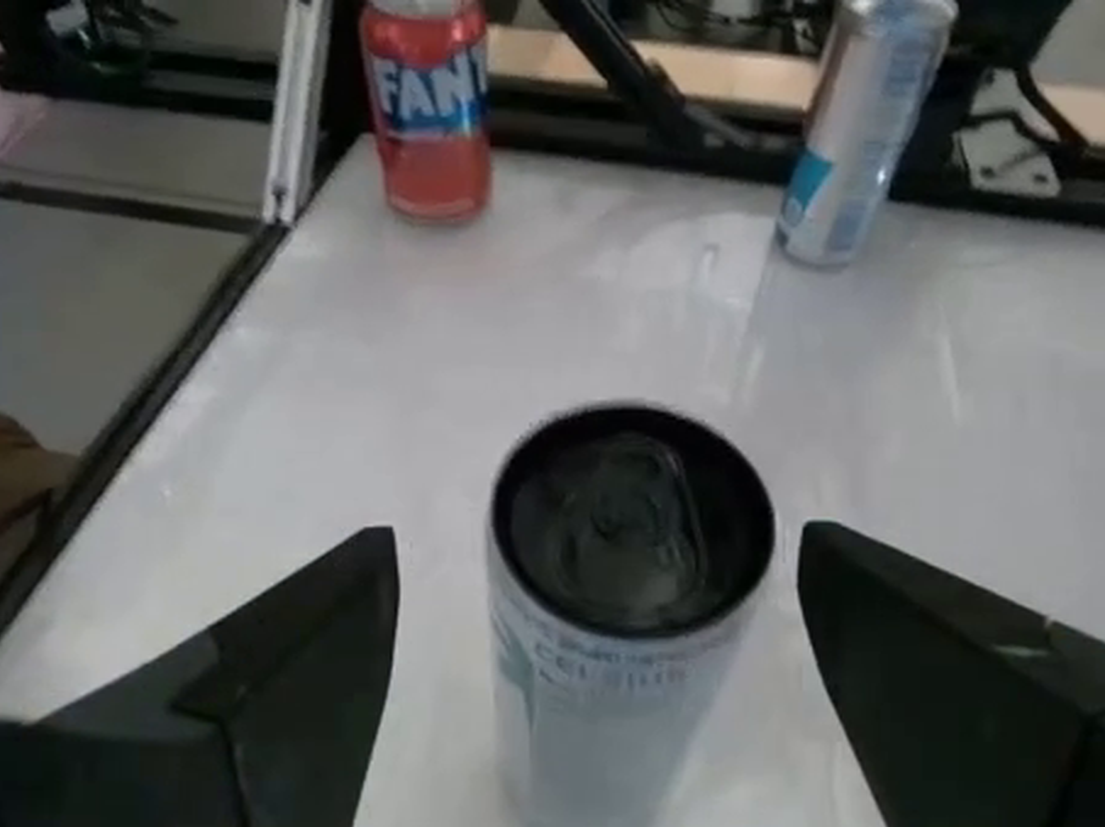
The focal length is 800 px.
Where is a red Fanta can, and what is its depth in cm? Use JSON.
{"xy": [423, 35], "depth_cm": 38.2}
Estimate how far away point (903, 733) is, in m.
0.08
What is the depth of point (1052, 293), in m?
0.43
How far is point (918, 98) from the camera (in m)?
0.37
